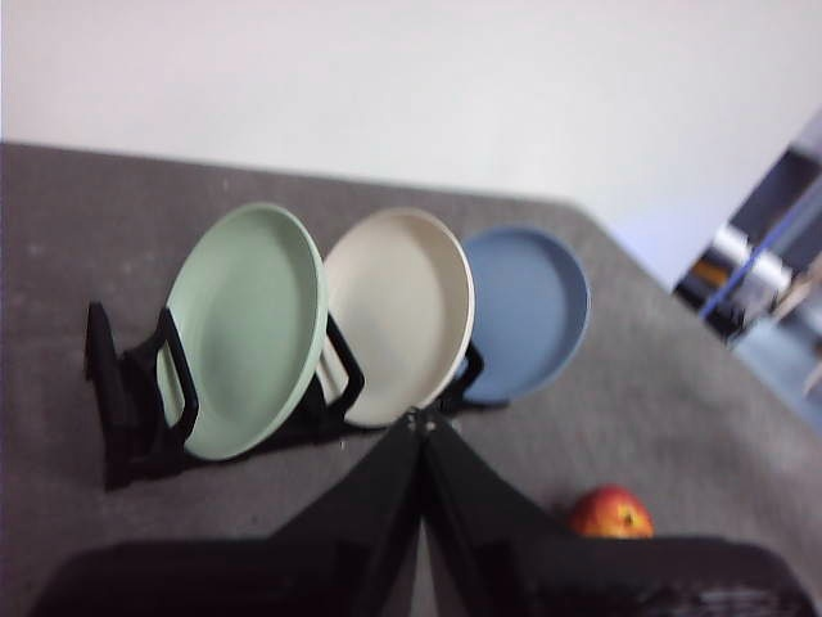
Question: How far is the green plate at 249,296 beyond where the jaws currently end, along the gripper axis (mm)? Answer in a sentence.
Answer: Counting only the direction the gripper points, the green plate at 249,296 is ahead of the jaw tips by 337mm.

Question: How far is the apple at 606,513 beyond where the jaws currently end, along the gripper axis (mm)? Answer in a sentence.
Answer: Counting only the direction the gripper points, the apple at 606,513 is ahead of the jaw tips by 298mm.

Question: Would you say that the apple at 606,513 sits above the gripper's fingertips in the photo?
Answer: No.

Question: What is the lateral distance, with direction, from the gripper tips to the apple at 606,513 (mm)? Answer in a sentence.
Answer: The side offset from the fingertips to the apple at 606,513 works out to 161mm to the right.

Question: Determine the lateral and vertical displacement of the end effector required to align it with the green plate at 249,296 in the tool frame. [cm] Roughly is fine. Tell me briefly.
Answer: It's 14cm to the left and 9cm down.

